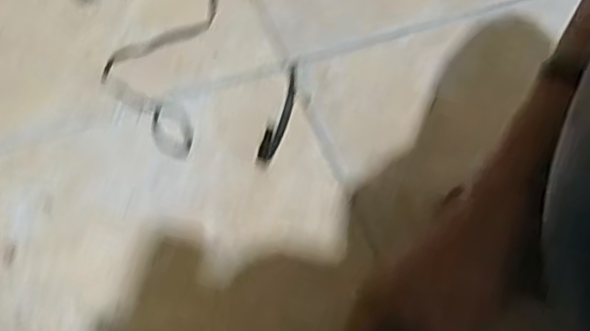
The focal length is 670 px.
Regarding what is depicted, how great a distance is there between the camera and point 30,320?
530mm

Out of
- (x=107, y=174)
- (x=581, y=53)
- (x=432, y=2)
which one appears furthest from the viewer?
(x=432, y=2)

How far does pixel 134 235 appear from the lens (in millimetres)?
566

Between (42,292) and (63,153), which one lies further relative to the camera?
(63,153)

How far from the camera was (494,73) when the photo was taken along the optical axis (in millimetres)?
692

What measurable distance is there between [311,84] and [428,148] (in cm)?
12.8

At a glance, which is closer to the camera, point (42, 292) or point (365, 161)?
point (42, 292)

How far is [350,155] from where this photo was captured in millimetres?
629

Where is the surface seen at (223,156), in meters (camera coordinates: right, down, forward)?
(-0.067, -0.008, 0.617)

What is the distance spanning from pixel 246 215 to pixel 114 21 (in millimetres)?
264

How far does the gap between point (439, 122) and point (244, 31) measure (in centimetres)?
21.7

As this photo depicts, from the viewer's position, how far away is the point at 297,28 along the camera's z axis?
2.312 feet

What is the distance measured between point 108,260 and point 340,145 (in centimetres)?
23.8

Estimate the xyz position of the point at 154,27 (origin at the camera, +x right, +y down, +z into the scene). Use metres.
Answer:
(-0.147, -0.144, 0.683)

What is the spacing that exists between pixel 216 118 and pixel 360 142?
13.8 cm

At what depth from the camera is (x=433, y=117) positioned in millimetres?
664

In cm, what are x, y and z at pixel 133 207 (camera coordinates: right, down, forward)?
(-14.4, 3.7, 58.0)

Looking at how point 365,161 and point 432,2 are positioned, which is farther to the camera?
point 432,2

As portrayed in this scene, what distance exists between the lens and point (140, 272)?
55.2cm

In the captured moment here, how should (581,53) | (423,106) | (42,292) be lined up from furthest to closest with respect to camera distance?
(423,106) → (42,292) → (581,53)

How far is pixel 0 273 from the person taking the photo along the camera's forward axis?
54.6 cm

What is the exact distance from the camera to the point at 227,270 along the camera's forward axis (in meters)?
0.56

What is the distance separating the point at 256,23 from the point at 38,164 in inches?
10.55
